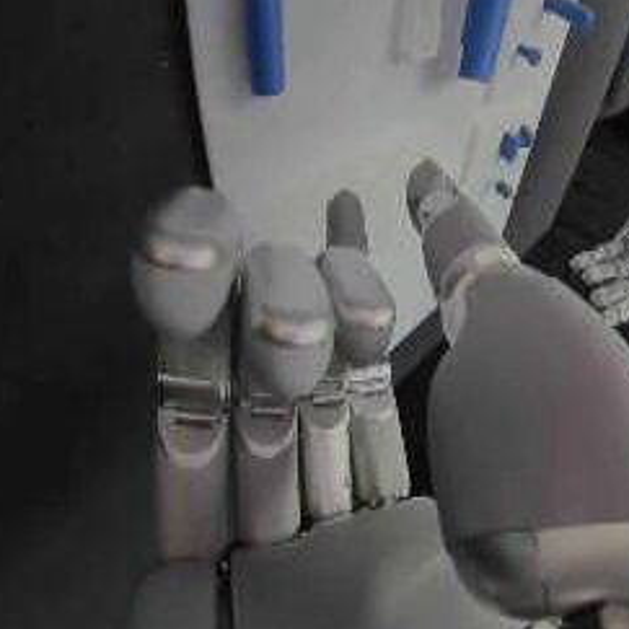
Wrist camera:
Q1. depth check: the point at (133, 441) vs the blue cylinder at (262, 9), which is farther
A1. The point at (133, 441)

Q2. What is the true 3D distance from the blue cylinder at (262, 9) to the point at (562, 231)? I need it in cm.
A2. 146.0 centimetres

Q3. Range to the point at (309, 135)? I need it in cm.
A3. 17.1 centimetres

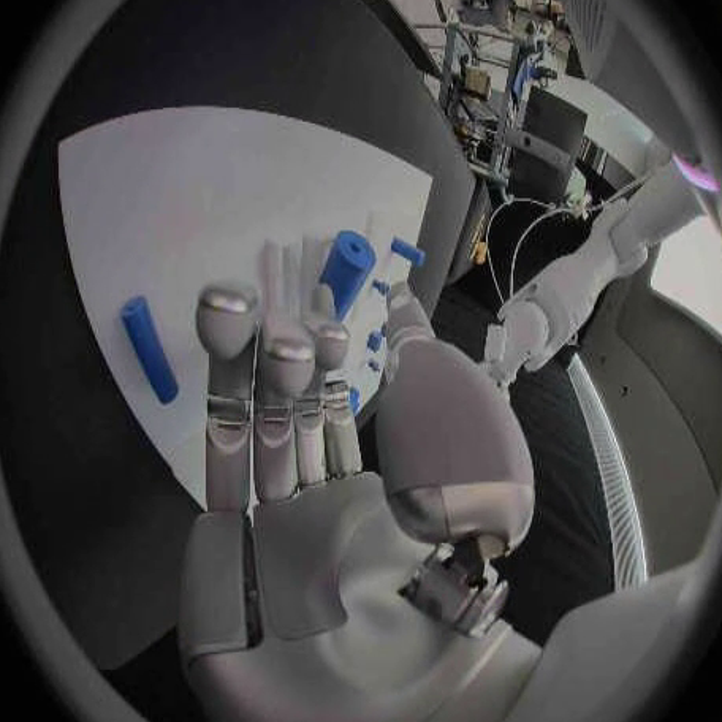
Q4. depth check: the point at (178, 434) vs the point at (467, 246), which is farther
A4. The point at (467, 246)

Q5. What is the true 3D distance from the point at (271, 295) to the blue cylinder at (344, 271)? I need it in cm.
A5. 5.6 centimetres

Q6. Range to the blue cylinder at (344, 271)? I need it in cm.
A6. 14.9 centimetres

